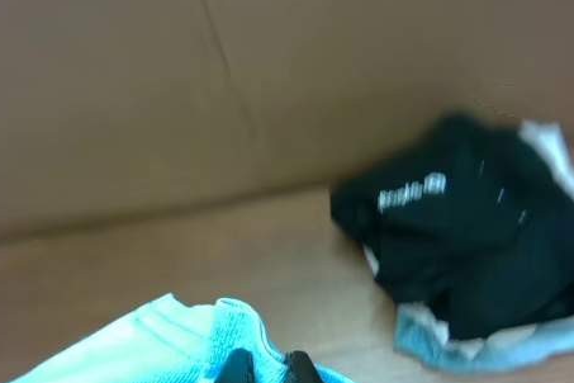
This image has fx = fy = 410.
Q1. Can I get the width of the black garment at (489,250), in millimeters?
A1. about 228 millimeters

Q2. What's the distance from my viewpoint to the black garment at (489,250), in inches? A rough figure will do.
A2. about 16 inches

